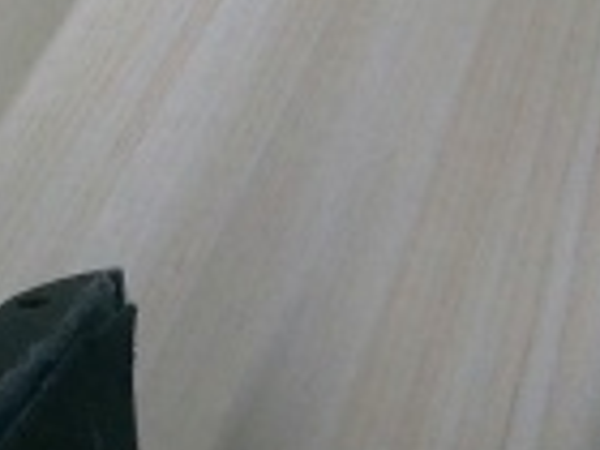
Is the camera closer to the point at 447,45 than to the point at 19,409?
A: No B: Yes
A

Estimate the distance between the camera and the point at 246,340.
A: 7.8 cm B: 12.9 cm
B

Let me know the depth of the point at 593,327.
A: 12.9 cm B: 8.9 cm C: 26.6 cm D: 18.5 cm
A

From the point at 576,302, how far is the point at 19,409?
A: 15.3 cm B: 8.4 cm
B

